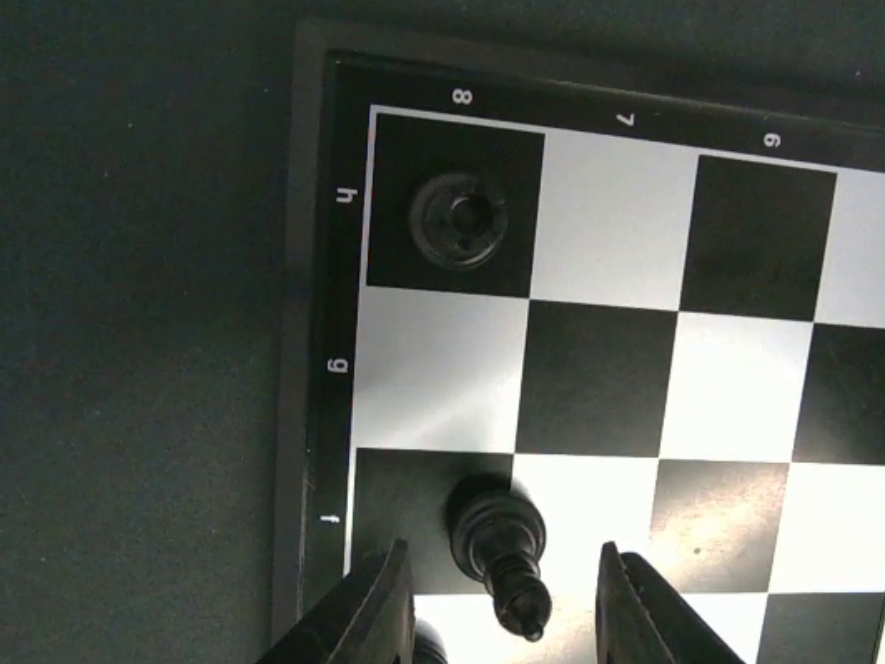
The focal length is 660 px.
Where does the board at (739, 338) sit laterally compared with the fingertips?
1: 48 mm right
2: 48 mm left
1

How far ahead, along the approach direction, is the black chessman at (494, 525) from the gripper fingers?
1: 29 mm
2: 16 mm
1

In the wrist camera, up or down from the end effector centerline, how far is the board in millimeters?
16 mm up

